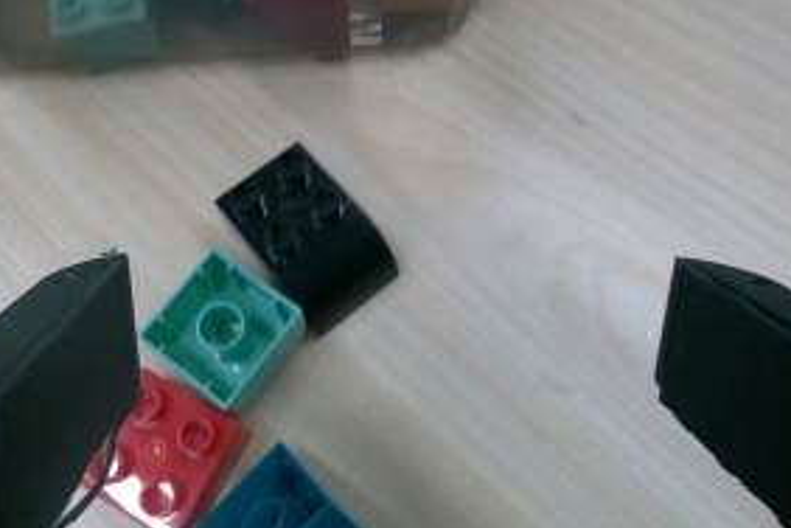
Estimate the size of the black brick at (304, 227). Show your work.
True size ≈ 5.0 cm
Edge pixels: (261, 169), (361, 304)
Size in pixels = √((361 - 261)² + (304 - 169)²) = 168 px
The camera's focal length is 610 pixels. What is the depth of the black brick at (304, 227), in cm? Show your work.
Distance = focal length · true size / size in pixels = 610 · 5.0 / 168 = 18.2 cm
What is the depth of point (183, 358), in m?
0.165
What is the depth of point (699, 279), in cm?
8.4
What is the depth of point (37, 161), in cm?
21.0
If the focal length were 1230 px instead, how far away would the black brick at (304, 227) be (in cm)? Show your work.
Distance = focal length · true size / size in pixels = 1230 · 5.0 / 168 = 36.6 cm
